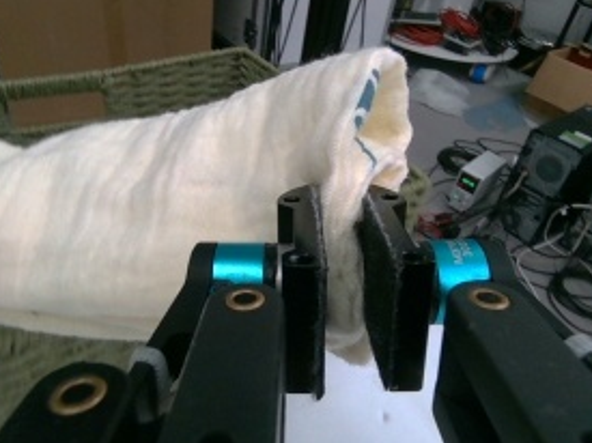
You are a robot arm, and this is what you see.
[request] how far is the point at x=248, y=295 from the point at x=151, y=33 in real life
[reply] Somewhere around 184.7 cm.
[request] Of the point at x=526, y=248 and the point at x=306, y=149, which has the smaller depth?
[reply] The point at x=306, y=149 is closest.
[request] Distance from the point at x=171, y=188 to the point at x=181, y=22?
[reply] Around 180.8 cm.
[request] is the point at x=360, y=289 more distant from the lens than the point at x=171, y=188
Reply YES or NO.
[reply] NO
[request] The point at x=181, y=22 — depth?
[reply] I'd estimate 172.9 cm.
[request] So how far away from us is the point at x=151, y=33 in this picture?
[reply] Looks like 169.2 cm.
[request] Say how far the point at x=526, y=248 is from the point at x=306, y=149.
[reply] They're about 160.2 cm apart.
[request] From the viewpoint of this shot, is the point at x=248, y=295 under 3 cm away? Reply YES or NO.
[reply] NO
